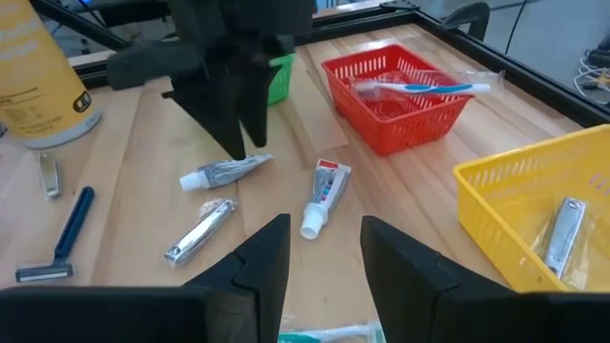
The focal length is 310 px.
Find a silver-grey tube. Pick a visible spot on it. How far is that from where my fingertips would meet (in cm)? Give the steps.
Where the fingertips would meet: at (332, 226), depth: about 10.9 cm
Silver-grey tube: at (224, 171), depth: about 32.7 cm
Forward = object depth - fingertip depth = 32.7 - 10.9 = 21.8 cm
Right of the fingertips: about -9.3 cm
Down from the fingertips: about -2.0 cm
Distance = sqrt(forward^2 + right^2 + down^2) = sqrt(21.8^2 + (-9.3)^2 + (-2.0)^2) = 23.8 cm
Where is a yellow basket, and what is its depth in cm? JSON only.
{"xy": [534, 204], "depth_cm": 27.2}
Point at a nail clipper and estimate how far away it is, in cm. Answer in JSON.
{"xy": [201, 232], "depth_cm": 27.8}
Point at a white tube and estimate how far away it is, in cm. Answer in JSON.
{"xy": [324, 194], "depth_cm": 28.5}
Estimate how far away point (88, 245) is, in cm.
29.3
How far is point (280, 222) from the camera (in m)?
0.097
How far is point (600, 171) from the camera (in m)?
0.263
